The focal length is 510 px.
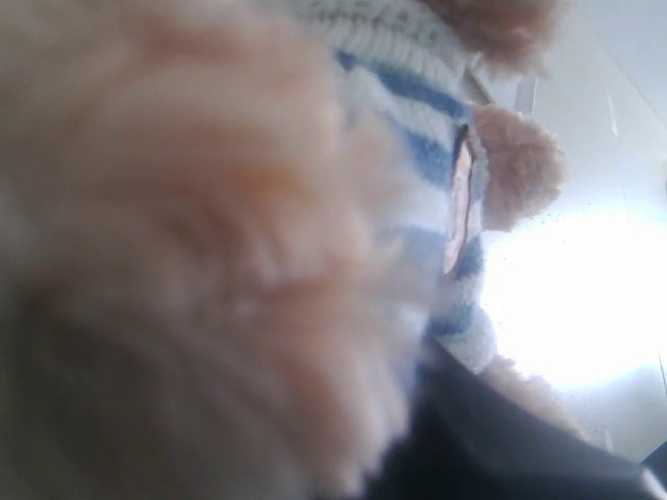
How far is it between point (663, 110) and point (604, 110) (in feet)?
1.94

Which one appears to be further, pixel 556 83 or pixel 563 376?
pixel 556 83

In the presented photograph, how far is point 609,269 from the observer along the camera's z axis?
0.72 m

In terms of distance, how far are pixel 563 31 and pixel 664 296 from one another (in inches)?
19.57

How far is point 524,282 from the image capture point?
50.2 cm

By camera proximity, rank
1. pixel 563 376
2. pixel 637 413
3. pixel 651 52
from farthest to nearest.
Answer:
pixel 651 52
pixel 637 413
pixel 563 376

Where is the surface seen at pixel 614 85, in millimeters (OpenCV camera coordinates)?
(572, -285, 1049)

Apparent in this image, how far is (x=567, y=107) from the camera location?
0.76 meters

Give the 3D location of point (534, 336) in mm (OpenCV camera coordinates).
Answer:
(193, 105, 492)

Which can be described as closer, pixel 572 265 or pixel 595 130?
pixel 572 265

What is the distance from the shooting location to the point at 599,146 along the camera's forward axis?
0.84 meters

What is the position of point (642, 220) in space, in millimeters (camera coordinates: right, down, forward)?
(567, -12, 945)

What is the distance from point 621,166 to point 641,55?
0.35 m

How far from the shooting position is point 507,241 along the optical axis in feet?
1.62

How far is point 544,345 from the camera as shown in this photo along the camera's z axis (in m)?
0.50

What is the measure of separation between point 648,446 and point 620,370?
10.7 cm

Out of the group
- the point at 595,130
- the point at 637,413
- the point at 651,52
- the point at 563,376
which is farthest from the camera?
the point at 651,52

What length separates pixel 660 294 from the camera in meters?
0.90

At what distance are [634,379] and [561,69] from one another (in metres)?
0.45

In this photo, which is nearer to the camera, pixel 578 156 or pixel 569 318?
pixel 569 318

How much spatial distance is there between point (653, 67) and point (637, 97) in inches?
3.06

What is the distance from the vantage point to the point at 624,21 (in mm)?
995

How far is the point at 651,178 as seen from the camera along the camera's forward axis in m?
1.10
